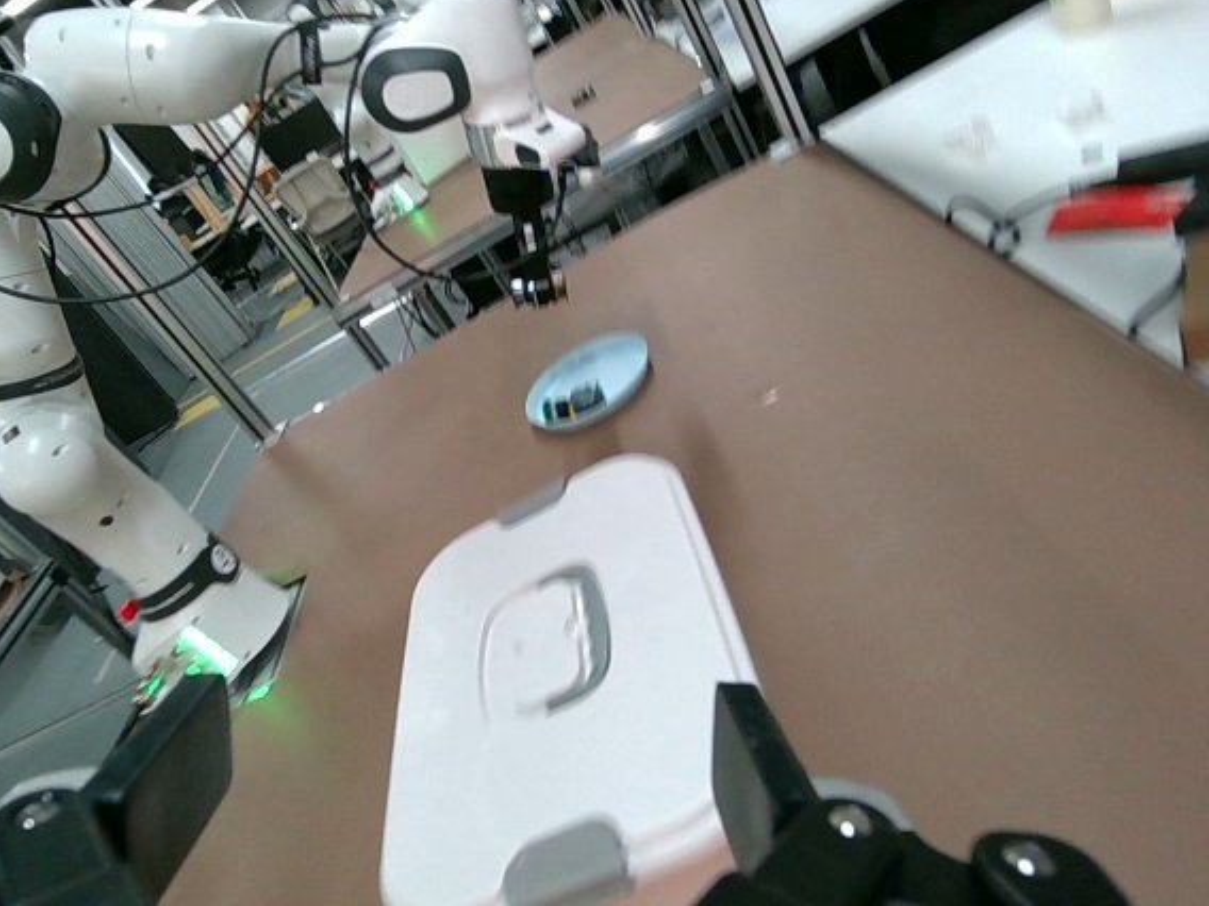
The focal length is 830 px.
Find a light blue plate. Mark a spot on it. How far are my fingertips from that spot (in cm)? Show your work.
Where the fingertips would meet: pixel (478, 698), depth ~ 16.4 cm
Light blue plate: pixel (609, 362), depth ~ 111.3 cm
Ahead = object depth - fingertip depth = 111.3 - 16.4 = 94.9 cm
Right of the fingertips ~ 11.4 cm
Down from the fingertips ~ -10.9 cm
Straight-line distance = sqrt(ahead**2 + right**2 + down**2) = sqrt(94.9**2 + 11.4**2 + (-10.9)**2) = 96.2 cm
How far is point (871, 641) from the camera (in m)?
0.593
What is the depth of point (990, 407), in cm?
70.9
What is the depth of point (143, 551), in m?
0.943
